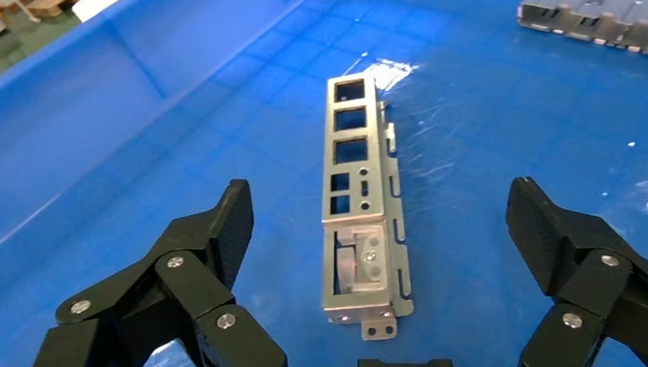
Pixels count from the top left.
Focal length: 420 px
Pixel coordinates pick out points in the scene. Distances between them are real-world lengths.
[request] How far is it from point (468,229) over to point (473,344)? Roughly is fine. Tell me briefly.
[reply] Close to 0.05 m.
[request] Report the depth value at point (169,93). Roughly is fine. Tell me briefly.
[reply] Somewhere near 0.29 m.
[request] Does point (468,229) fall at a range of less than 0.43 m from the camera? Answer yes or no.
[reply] yes
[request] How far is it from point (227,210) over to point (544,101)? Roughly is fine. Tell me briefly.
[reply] I get 0.18 m.
